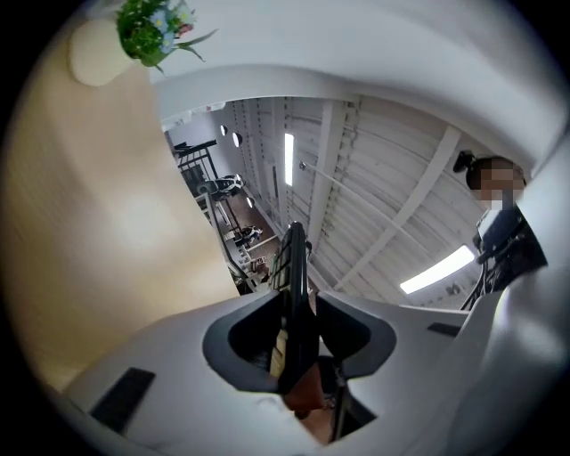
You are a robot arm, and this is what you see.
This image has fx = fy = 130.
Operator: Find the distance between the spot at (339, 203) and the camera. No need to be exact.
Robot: 279 centimeters
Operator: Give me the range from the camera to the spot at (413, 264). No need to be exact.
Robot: 180 centimeters
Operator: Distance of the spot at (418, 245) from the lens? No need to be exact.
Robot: 138 centimeters
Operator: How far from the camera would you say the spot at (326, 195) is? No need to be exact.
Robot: 292 centimeters
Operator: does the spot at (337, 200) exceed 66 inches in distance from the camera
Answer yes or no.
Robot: Yes
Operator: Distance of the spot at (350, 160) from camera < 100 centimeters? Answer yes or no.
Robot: No
